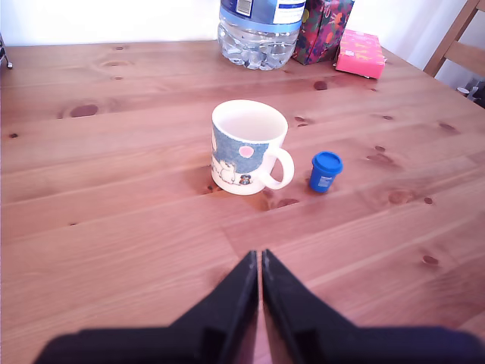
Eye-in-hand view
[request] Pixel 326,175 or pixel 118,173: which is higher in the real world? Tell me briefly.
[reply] The one that's higher is pixel 326,175.
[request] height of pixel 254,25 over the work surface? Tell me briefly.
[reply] Measured up from the work surface, pixel 254,25 is at 8.1 centimetres.
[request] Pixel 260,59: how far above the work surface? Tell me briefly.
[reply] Relative to the work surface, the height of pixel 260,59 is 2.1 centimetres.
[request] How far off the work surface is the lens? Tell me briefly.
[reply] The lens's height over the work surface is 27.6 centimetres.
